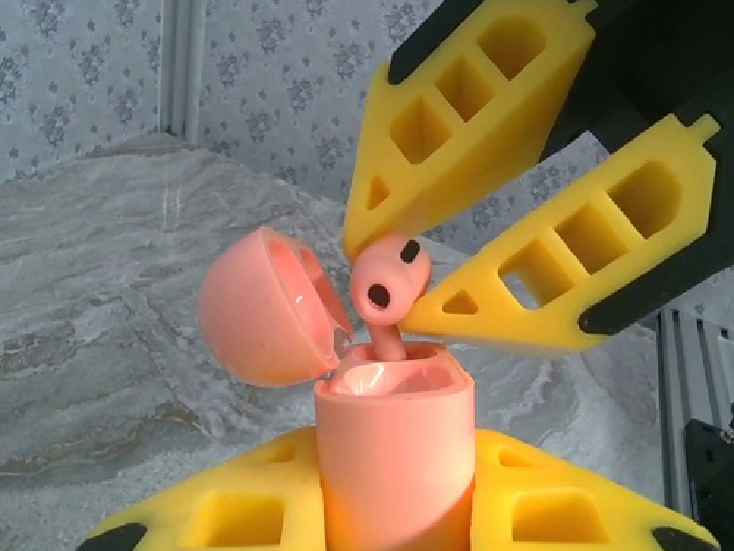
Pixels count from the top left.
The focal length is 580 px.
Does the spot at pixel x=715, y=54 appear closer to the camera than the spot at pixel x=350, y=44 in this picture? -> Yes.
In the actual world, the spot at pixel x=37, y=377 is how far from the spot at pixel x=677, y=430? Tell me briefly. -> Looks like 21.0 inches.
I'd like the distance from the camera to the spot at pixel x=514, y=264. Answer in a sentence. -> That's 3.7 inches.
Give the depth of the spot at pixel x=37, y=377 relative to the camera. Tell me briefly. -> Close to 16.5 inches.
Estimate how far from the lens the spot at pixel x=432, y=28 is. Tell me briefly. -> 4.0 inches.
